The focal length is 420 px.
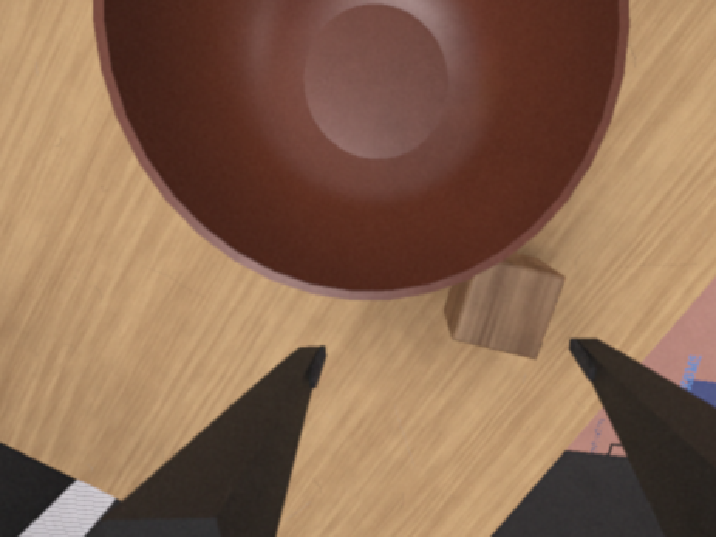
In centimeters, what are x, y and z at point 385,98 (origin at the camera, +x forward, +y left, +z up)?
(17.4, -1.3, 7.1)

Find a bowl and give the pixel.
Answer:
(362, 73)

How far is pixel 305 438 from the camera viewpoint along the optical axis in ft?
0.732

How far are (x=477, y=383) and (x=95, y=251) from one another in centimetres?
19.2

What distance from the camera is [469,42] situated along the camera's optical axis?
6.41 inches

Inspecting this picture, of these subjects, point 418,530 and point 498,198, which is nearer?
point 498,198

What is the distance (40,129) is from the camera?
0.197 meters

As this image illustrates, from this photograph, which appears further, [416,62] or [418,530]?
[418,530]

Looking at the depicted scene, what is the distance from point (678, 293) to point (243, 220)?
20.0 centimetres

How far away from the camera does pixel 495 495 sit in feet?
0.725

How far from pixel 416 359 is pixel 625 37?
0.155 metres

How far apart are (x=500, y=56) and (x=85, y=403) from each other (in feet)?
0.833

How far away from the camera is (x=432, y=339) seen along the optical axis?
203mm

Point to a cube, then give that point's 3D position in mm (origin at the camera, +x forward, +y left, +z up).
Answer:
(506, 305), at (157, -59, -15)

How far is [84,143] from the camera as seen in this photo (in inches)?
7.75

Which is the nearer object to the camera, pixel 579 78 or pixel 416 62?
pixel 579 78

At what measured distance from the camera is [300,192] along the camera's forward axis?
0.174m

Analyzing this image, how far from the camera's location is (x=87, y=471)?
24.0 cm

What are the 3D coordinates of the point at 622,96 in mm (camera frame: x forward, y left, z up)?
(166, -115, 74)
